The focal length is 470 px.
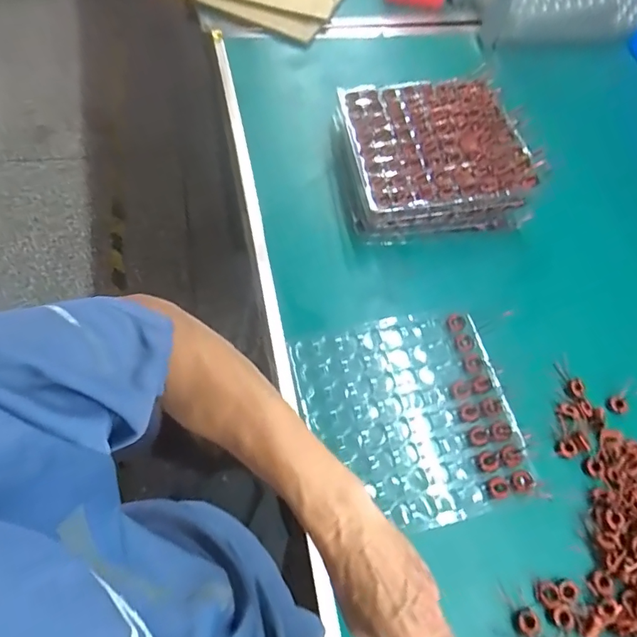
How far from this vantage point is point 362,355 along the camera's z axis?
0.68 metres

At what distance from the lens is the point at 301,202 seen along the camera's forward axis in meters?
0.82

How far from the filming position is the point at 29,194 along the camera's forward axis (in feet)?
5.08

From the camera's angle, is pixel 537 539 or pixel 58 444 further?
pixel 537 539

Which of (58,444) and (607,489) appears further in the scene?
(607,489)

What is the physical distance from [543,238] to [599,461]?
0.38 m

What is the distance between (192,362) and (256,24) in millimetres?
968

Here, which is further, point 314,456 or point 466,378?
point 466,378

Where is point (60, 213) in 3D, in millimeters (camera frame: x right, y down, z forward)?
(-853, -347, 1540)

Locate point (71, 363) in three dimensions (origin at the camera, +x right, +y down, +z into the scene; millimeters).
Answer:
(-138, 25, 260)

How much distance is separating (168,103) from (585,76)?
1.47 metres

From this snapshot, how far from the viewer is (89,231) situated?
4.936 feet

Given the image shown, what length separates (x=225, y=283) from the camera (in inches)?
60.02

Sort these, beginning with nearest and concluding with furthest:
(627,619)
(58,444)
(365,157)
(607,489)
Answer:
(58,444)
(627,619)
(607,489)
(365,157)

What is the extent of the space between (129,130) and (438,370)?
162.0 cm

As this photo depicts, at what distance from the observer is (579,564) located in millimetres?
572

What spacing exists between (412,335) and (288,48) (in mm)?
720

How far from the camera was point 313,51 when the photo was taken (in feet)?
3.38

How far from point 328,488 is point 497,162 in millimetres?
632

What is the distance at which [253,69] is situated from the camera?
0.94 meters

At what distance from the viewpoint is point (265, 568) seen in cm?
44.4

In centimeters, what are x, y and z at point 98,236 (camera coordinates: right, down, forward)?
(-70.2, -26.1, 148.7)

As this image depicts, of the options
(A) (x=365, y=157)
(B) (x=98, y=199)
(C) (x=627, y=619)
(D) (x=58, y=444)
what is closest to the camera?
(D) (x=58, y=444)
